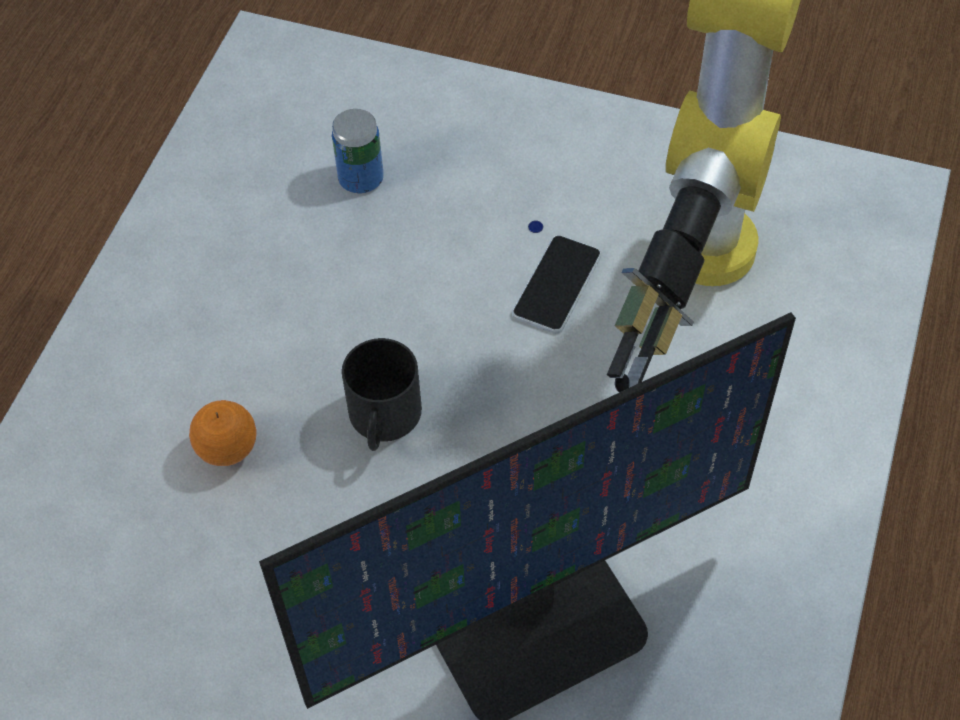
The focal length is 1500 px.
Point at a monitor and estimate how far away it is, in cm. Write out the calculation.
Pixel: (528, 540)
Opposite edges: (297, 680), (754, 466)
Size in the image = sqrt((754 - 297)^2 + (680 - 466)^2) = 505 px
Physical size: about 54.7 cm
Distance = focal length * physical size / size in the image = 1500 * 54.7 / 505 = 162.5 cm
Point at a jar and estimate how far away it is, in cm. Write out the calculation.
Pixel: (357, 151)
Opposite edges: (352, 109), (362, 192)
Size in the image = sqrt((362 - 352)^2 + (192 - 109)^2) = 84 px
Physical size: about 11.7 cm
Distance = focal length * physical size / size in the image = 1500 * 11.7 / 84 = 208.9 cm
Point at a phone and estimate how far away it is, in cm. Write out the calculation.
Pixel: (556, 284)
Opposite edges: (534, 272), (580, 296)
Size in the image = sqrt((580 - 534)^2 + (296 - 272)^2) = 52 px
Physical size: about 7.0 cm
Distance = focal length * physical size / size in the image = 1500 * 7.0 / 52 = 201.9 cm
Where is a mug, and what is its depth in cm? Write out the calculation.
Pixel: (382, 380)
Opposite edges: (374, 339), (392, 440)
Size in the image = sqrt((392 - 374)^2 + (440 - 339)^2) = 103 px
Physical size: about 12.5 cm
Distance = focal length * physical size / size in the image = 1500 * 12.5 / 103 = 182.0 cm
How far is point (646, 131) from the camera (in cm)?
211.5
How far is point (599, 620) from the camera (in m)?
1.699
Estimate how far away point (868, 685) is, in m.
2.460
